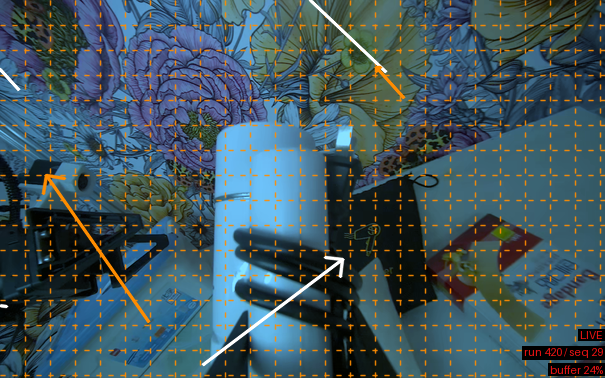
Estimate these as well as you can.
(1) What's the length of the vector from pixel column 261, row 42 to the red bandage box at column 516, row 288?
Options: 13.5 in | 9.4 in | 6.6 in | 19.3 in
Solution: 19.3 in
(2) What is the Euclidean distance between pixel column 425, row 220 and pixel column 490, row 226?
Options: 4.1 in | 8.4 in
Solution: 4.1 in
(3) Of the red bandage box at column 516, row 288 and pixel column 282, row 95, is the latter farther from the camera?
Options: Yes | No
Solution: Yes
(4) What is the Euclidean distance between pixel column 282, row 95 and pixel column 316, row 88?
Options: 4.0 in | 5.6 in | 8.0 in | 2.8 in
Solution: 2.8 in
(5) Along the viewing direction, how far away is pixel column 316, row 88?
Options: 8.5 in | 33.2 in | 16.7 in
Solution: 16.7 in
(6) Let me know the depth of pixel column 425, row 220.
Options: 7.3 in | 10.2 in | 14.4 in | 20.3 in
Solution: 14.4 in
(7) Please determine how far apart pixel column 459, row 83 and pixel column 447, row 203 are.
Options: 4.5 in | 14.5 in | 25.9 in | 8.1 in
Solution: 8.1 in
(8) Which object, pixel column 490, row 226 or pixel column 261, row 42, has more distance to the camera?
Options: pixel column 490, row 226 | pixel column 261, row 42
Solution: pixel column 261, row 42
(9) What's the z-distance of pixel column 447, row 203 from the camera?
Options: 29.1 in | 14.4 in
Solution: 14.4 in
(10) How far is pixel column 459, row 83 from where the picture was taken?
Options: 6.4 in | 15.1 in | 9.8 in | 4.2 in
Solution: 15.1 in
